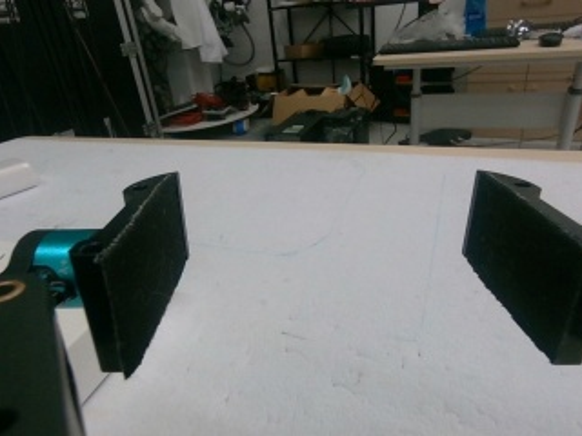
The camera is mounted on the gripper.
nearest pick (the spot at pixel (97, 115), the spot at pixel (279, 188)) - the spot at pixel (279, 188)
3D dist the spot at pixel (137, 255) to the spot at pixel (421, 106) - 1.82m
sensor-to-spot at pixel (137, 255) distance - 0.08m
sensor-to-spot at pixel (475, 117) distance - 1.70m
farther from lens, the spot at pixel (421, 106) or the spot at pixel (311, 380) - the spot at pixel (421, 106)
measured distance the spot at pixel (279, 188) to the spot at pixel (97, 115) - 1.43m
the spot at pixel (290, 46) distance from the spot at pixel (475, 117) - 1.87m
